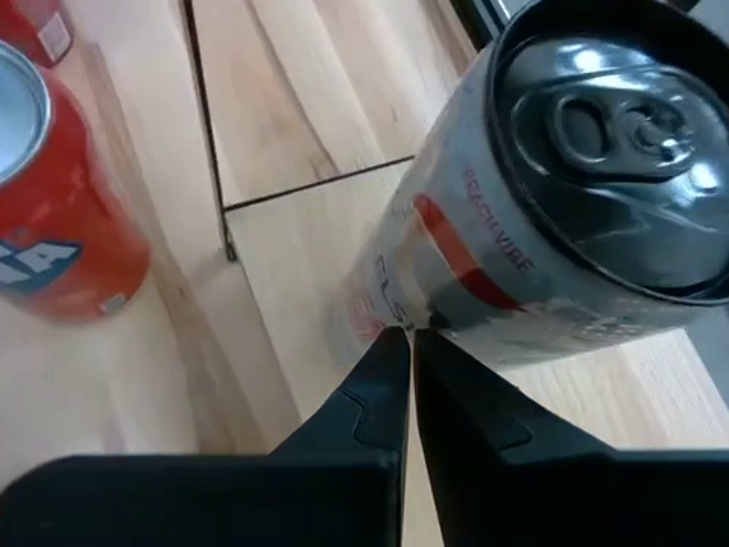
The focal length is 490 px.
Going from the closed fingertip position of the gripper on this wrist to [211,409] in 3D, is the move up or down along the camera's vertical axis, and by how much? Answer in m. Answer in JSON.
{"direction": "down", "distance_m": 0.047}

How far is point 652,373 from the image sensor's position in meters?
0.239

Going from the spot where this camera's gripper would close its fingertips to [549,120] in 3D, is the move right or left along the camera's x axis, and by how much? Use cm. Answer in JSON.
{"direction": "right", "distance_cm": 1.9}

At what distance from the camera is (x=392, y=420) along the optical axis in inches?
2.59

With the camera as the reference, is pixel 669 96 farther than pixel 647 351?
No

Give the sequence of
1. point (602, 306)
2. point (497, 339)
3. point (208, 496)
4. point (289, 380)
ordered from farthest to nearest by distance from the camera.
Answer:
point (289, 380), point (497, 339), point (602, 306), point (208, 496)

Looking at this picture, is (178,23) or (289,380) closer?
(289,380)

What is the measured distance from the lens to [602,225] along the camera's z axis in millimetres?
79

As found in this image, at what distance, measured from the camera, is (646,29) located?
0.089 meters

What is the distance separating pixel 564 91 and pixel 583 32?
1.5cm

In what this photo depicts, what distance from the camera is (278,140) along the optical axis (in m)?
0.284

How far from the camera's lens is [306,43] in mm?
309

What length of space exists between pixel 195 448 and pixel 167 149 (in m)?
0.156

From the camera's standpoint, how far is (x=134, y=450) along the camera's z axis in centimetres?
22.3

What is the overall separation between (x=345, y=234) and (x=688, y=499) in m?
0.198

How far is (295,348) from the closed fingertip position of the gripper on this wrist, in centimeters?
10.7

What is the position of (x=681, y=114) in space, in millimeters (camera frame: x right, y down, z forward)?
(56, -28, 85)

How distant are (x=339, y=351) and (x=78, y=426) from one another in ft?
0.403

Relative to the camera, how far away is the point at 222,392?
23.8cm

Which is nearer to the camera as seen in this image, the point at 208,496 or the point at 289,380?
the point at 208,496

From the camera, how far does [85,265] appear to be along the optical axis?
7.05 inches

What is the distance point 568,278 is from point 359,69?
0.269 meters

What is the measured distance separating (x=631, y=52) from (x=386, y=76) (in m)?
0.242

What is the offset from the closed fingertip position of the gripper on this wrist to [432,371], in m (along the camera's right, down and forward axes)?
(-0.001, -0.001, -0.024)

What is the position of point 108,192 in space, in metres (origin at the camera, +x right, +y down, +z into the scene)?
(-0.090, -0.029, 0.175)

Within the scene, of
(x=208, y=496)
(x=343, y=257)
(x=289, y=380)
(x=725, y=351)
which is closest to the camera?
(x=208, y=496)

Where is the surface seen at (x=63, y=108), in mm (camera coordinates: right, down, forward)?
(-88, -48, 144)
